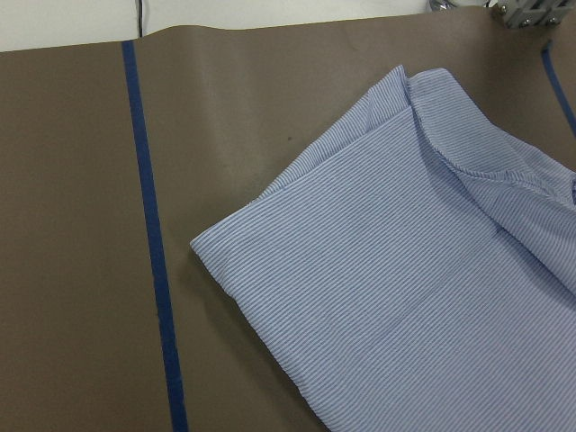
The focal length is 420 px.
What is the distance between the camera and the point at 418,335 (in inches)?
12.28

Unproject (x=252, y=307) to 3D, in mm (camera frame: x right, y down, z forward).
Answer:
(-24, 60, 282)

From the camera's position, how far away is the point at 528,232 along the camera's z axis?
0.352 meters

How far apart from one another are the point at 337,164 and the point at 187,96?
5.36 inches

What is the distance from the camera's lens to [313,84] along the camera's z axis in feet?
1.215

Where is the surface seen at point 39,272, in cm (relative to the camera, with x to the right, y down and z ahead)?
(-17.3, 3.7, 29.0)

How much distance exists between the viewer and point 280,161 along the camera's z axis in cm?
34.3

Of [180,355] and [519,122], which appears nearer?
[180,355]

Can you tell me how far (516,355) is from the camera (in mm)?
317

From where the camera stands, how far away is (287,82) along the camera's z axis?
1.202 feet

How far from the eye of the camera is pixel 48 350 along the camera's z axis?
27.5 cm

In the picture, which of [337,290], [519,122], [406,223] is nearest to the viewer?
[337,290]

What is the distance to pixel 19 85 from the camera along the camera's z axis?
0.331 metres

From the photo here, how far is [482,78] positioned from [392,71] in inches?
3.74

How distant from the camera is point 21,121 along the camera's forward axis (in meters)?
0.321

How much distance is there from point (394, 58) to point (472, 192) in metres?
0.144

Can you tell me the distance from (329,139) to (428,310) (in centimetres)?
15.6

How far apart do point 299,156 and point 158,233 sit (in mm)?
123

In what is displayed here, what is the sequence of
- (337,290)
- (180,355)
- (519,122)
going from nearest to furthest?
(180,355)
(337,290)
(519,122)

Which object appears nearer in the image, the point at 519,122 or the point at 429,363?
the point at 429,363

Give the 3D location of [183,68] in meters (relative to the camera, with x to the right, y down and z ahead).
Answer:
(-0.089, -0.126, 0.353)

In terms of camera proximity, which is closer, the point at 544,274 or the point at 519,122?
the point at 544,274

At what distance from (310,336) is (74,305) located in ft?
0.539
